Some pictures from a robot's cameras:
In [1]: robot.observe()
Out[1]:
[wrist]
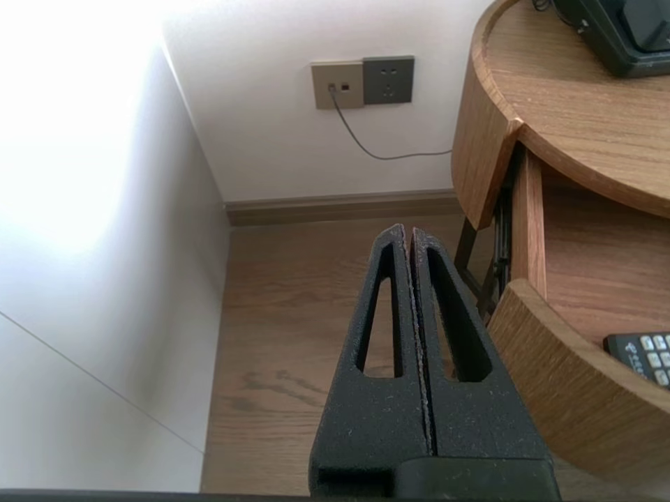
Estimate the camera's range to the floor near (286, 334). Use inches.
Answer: 35
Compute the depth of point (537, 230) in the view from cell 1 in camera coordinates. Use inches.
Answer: 14
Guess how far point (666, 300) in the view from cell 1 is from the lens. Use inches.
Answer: 15
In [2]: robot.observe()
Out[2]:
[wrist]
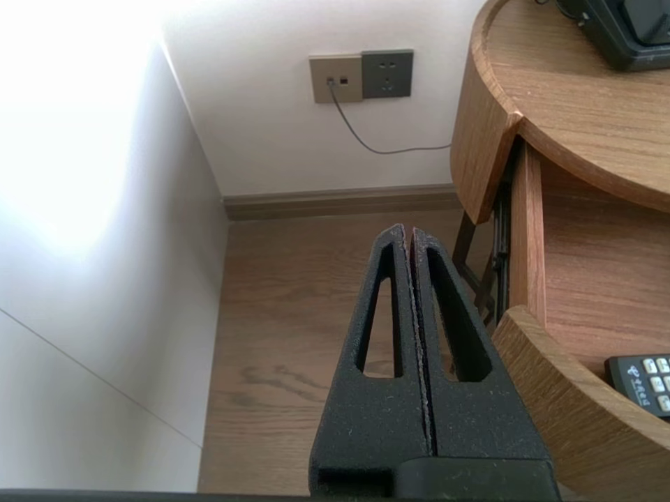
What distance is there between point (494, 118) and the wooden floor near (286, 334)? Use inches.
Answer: 24
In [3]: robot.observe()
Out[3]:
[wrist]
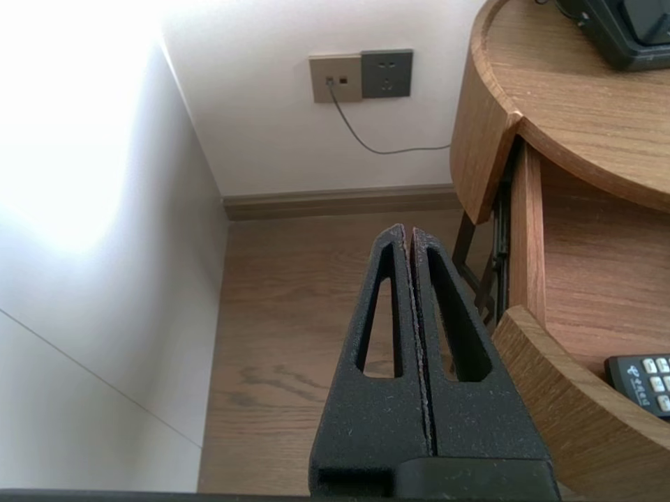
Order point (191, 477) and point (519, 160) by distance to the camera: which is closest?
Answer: point (519, 160)
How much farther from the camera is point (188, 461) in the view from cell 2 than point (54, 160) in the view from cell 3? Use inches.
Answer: 10
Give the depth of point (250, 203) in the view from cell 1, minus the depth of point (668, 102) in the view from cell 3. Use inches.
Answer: 25
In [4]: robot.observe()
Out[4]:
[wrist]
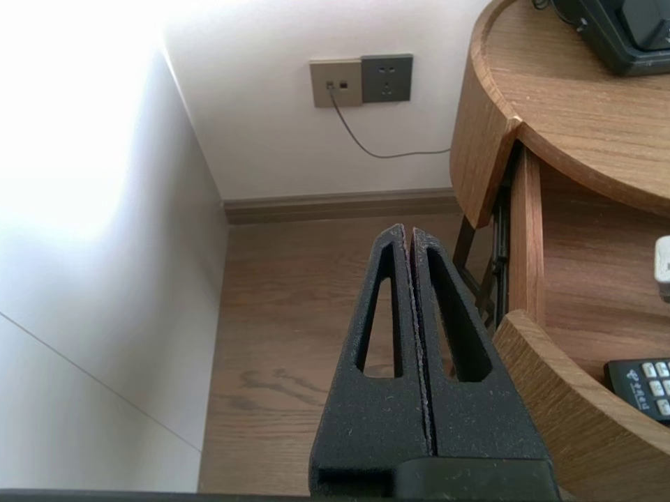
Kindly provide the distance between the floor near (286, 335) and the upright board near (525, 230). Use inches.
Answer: 24
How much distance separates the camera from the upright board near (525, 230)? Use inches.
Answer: 14
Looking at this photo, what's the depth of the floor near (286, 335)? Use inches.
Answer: 35
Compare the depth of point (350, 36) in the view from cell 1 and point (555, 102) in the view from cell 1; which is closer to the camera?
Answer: point (555, 102) in the view from cell 1
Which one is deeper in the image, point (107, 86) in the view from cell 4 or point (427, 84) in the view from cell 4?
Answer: point (427, 84) in the view from cell 4
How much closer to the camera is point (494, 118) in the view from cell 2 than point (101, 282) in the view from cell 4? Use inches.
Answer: 5
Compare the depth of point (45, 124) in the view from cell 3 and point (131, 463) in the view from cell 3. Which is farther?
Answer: point (131, 463) in the view from cell 3
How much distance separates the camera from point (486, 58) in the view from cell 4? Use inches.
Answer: 17
